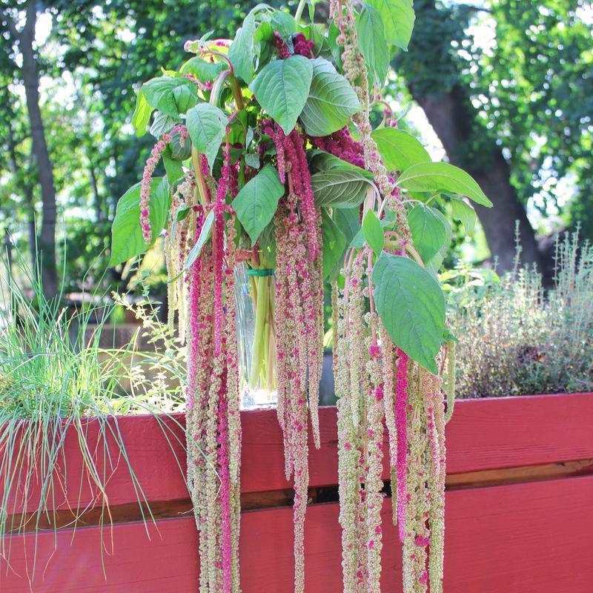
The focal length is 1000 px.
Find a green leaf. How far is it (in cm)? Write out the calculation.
Position in the image: (409, 307)
Endpoints: (384, 251), (436, 373)
Apparent span = sqrt((436 - 384)^2 + (373 - 251)^2) = 133 px
True span ≈ 15.0 cm
Depth = focal length * true span / apparent span = 1000 * 15.0 / 133 = 112.8 cm
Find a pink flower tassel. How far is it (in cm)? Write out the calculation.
Position in the image: (401, 434)
Endpoints: (401, 350), (401, 540)
Apparent span = 540 - 350 = 190 px
True span ≈ 21.8 cm
Depth = focal length * true span / apparent span = 1000 * 21.8 / 190 = 114.7 cm
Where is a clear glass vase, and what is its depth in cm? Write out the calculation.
Position in the image: (256, 336)
Endpoints: (253, 269), (259, 407)
Apparent span = sqrt((259 - 253)^2 + (407 - 269)^2) = 138 px
True span ≈ 19.8 cm
Depth = focal length * true span / apparent span = 1000 * 19.8 / 138 = 143.5 cm
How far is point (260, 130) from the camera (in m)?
1.284
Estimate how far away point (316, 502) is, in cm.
136.9
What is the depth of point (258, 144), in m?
1.295
